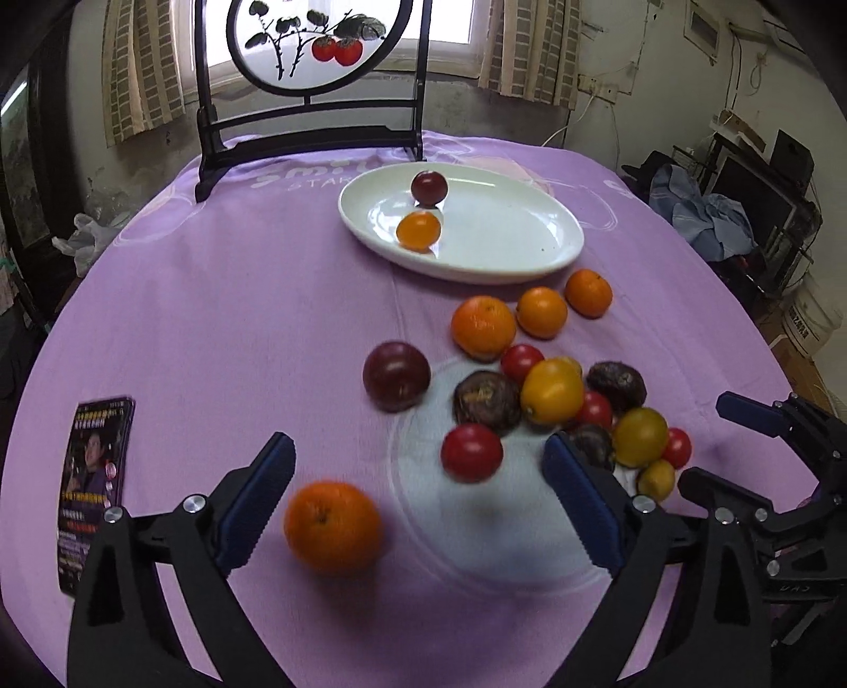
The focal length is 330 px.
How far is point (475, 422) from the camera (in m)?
0.174
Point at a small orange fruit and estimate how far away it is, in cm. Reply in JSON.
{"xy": [483, 328], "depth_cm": 20.3}
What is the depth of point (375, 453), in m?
0.174
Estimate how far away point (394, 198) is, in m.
0.350
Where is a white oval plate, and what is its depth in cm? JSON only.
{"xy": [504, 233], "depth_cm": 32.5}
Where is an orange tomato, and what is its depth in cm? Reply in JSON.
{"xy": [419, 230], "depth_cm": 26.9}
